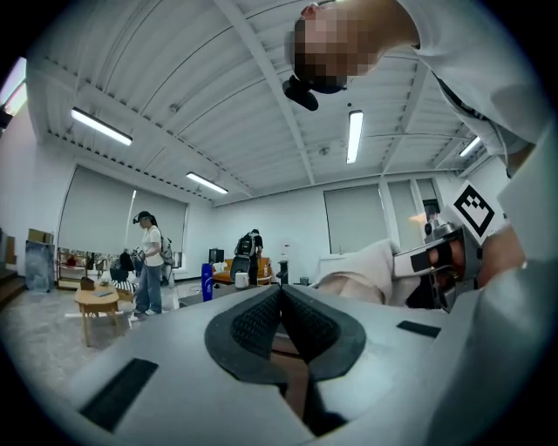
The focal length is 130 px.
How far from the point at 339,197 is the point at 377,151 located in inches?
64.82

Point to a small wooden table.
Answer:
(98, 305)

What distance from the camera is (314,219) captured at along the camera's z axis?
12.451 ft

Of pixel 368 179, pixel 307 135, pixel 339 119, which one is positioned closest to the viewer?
pixel 339 119

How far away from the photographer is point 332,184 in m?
3.790

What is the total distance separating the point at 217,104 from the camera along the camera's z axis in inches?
57.30

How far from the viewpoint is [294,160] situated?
117.78 inches

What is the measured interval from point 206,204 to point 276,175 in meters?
3.209

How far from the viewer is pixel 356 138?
5.895 ft

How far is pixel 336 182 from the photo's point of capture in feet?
12.299

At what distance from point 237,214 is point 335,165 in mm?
3600

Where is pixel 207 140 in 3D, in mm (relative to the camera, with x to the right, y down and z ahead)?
(-1381, -1547, 2125)

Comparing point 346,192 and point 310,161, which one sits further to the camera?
point 346,192

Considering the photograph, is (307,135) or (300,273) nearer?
(307,135)

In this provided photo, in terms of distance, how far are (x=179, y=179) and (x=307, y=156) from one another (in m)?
3.679

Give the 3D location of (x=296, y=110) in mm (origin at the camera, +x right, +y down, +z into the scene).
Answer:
(271, -1727, 1686)

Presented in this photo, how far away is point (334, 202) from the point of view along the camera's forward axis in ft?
12.231

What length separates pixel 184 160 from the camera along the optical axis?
2564 millimetres
